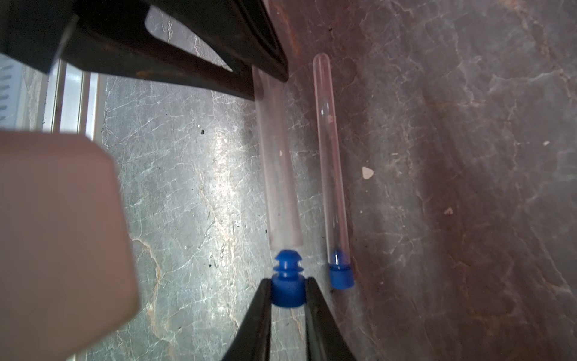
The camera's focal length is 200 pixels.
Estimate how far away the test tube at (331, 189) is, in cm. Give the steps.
True span ≈ 16.9 cm
Endpoints: (317, 54), (342, 288)
Span in pixels = √((342 - 317)² + (288 - 54)²) = 235 px
Depth = focal length · true span / span in pixels = 200 · 16.9 / 235 = 14.4 cm
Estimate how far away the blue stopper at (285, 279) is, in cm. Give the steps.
True span ≈ 1.5 cm
Endpoints: (271, 279), (304, 279)
Span in pixels = 304 - 271 = 33 px
Depth = focal length · true span / span in pixels = 200 · 1.5 / 33 = 9.1 cm
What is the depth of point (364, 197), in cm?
15.2
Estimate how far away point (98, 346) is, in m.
0.162
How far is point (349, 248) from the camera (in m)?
0.148
